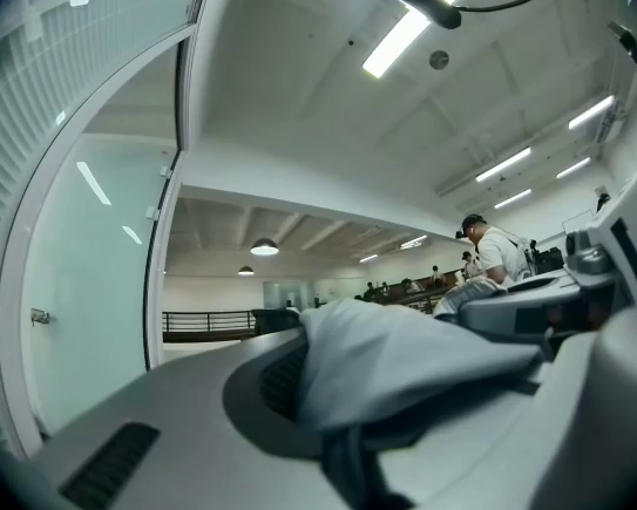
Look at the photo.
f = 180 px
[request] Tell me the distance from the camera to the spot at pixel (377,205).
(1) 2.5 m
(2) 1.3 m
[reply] (1) 2.5 m
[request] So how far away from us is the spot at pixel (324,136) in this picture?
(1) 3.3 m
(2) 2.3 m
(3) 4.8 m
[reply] (2) 2.3 m
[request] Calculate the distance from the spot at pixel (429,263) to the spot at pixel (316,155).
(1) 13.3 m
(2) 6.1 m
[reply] (2) 6.1 m
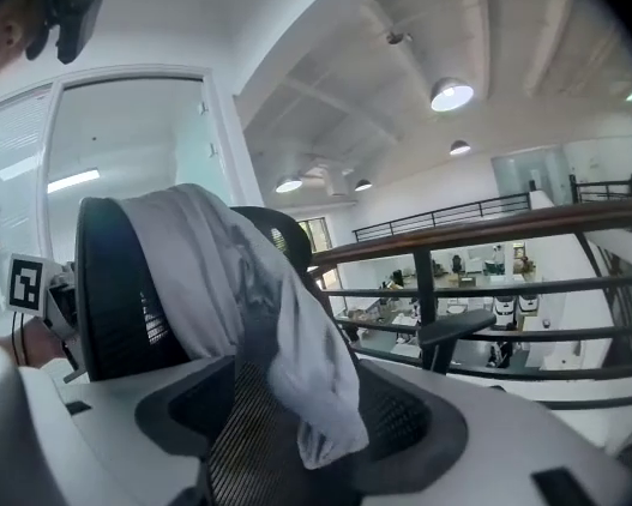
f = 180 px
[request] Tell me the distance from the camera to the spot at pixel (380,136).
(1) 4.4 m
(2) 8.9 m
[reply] (1) 4.4 m
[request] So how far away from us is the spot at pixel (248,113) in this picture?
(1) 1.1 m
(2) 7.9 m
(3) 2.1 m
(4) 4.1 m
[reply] (1) 1.1 m
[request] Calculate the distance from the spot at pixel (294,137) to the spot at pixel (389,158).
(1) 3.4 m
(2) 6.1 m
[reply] (1) 3.4 m
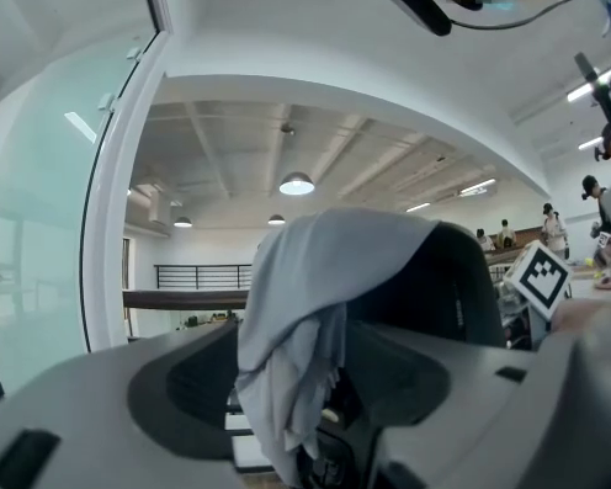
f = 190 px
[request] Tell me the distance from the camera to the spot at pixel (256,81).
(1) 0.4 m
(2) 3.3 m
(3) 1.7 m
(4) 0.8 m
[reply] (4) 0.8 m
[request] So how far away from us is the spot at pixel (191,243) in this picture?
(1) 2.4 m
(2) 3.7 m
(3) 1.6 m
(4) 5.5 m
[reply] (4) 5.5 m
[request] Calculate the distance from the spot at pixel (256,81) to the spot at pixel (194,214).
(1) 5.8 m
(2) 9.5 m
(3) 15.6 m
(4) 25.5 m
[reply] (1) 5.8 m
